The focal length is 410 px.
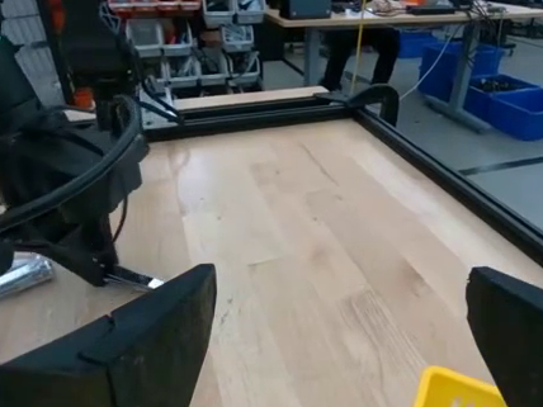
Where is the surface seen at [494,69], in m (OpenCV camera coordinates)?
(1.773, -1.072, 3.153)

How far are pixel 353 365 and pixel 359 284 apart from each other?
0.083 m

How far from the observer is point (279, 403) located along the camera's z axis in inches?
10.16

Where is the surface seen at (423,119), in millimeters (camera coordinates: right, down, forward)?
(1135, -626, 3005)

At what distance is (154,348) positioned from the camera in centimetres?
7.2

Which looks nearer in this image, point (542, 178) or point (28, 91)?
point (28, 91)

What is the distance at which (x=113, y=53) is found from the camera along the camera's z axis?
518mm

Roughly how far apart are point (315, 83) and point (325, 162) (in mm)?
2183

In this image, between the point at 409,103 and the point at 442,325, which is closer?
the point at 442,325

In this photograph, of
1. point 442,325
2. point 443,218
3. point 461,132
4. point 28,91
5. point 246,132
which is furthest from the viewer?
point 461,132

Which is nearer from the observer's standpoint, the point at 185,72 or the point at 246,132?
the point at 246,132

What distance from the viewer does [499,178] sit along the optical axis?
2.224 m

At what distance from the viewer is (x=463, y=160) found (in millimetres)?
2421

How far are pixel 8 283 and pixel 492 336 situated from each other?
0.374m

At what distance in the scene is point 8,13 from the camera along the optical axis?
2.227m

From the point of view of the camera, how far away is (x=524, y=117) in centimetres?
259.5

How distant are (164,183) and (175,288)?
0.435 metres

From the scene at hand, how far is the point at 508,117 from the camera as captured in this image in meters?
2.708

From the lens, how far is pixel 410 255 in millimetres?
378

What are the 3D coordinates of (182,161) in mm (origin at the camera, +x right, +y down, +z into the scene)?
(-118, -55, 554)

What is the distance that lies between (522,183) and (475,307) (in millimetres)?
2479

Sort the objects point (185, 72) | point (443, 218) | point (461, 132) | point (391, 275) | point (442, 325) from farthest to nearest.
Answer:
point (461, 132) > point (185, 72) > point (443, 218) > point (391, 275) > point (442, 325)

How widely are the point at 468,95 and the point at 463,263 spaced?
9.972 feet
